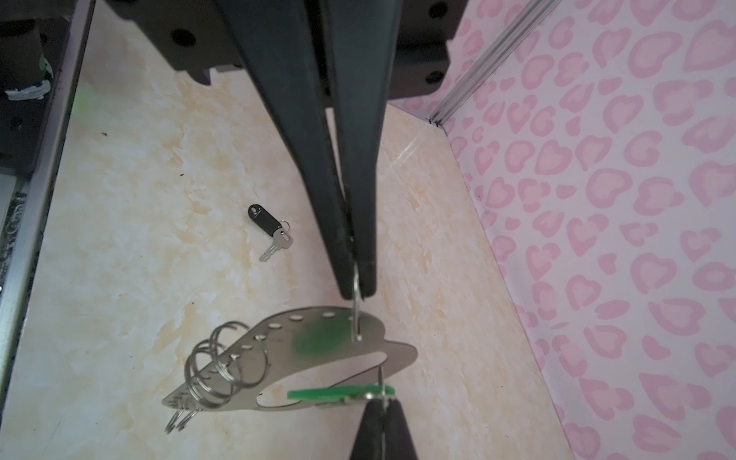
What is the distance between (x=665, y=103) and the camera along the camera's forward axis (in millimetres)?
507

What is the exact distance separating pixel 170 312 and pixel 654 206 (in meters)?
0.71

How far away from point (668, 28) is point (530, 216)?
14.44 inches

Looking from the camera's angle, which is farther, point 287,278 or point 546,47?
point 546,47

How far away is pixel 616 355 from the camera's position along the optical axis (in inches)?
20.10

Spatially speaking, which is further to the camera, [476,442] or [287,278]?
[476,442]

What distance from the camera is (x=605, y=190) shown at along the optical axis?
1.830 ft

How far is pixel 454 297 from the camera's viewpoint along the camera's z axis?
533 mm

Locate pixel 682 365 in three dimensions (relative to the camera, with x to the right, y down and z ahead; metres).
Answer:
(0.495, 0.199, 0.446)

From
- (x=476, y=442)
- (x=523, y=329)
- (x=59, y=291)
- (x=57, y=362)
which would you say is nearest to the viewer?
(x=57, y=362)

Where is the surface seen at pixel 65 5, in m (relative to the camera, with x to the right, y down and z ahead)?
(-0.241, -0.167, 0.262)

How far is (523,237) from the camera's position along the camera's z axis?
66.7 centimetres

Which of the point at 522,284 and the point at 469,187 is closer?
the point at 522,284

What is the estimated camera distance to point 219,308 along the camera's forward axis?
0.32 meters

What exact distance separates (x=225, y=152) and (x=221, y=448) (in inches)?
12.39

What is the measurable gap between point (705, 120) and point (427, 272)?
49.5 cm

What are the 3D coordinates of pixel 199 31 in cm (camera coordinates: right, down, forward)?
(-5.0, -5.5, 9.5)

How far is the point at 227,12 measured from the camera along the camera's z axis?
68mm

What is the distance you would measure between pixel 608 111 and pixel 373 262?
70.6cm

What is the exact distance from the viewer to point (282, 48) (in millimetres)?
69

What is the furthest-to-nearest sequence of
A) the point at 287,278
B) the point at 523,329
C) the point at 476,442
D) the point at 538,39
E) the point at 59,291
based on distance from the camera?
1. the point at 538,39
2. the point at 523,329
3. the point at 476,442
4. the point at 287,278
5. the point at 59,291

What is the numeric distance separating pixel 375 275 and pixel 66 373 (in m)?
0.29

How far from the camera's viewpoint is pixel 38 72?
0.30m
